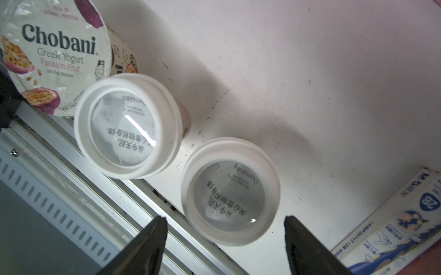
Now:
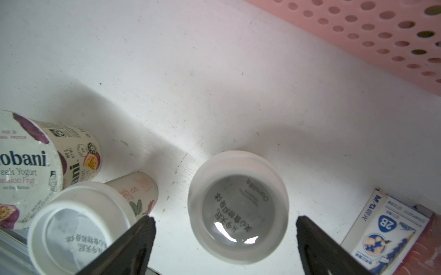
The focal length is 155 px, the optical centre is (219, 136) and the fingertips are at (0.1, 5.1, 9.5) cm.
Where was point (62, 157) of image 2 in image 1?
[112, 48]
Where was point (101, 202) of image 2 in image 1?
[156, 95]
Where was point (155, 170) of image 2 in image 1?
[191, 102]
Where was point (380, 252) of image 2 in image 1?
[413, 229]
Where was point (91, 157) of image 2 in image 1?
[132, 69]
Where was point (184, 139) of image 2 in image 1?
[228, 73]
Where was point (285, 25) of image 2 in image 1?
out of view
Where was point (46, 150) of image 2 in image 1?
[97, 37]
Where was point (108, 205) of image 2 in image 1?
[163, 103]
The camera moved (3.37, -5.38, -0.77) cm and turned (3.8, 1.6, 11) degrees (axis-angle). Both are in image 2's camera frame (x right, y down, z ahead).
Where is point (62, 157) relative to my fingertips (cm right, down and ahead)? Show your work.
Match in image 1: (112, 48)
Lens distortion: small, but non-square pixels can throw off triangulation
Estimated depth ≈ 12.9 cm
Right of the camera ≈ -13.2 cm
Down from the camera ≈ 1.6 cm
Offset = (right, down, depth) - fingertips = (-13.2, 1.6, 12.9) - (0.1, 5.1, 9.5) = (-13.3, -3.5, 3.4) cm
Between the fingers? no
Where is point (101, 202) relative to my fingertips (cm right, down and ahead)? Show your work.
Match in image 1: (156, 95)
Lens distortion: small, but non-square pixels can throw off triangulation
Estimated depth ≈ 10.6 cm
Right of the camera ≈ -8.1 cm
Down from the camera ≈ 4.2 cm
Offset = (right, down, depth) - fingertips = (-8.1, 4.2, 10.6) - (0.1, 5.1, 9.5) = (-8.2, -0.9, 1.1) cm
Between the fingers? no
